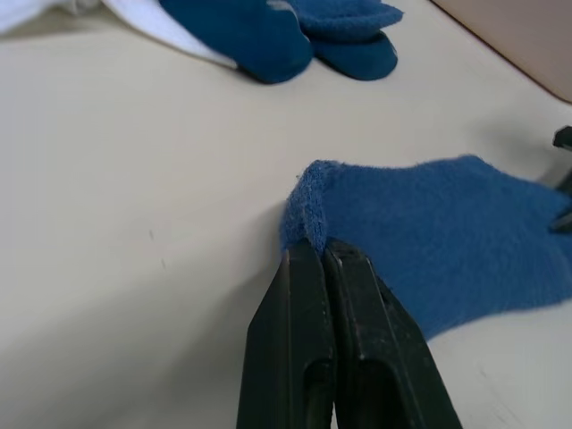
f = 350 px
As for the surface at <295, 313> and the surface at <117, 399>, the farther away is the surface at <117, 399>.
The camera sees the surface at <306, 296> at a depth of 6.7 centimetres.
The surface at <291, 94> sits 19.5 centimetres from the camera.
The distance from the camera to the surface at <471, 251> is 14.6 centimetres.
